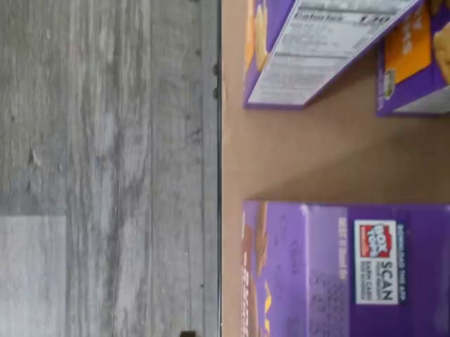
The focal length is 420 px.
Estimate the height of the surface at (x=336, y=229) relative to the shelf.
approx. 20.2 cm
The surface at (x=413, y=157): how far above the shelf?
approx. 0.0 cm
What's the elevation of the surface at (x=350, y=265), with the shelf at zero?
approx. 20.2 cm
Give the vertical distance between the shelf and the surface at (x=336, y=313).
approx. 20.2 cm
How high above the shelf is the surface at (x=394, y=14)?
approx. 17.5 cm
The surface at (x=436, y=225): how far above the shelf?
approx. 20.0 cm
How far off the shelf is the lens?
approx. 32.9 cm
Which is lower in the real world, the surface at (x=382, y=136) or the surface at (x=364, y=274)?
the surface at (x=382, y=136)
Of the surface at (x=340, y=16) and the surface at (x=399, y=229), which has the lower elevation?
the surface at (x=340, y=16)
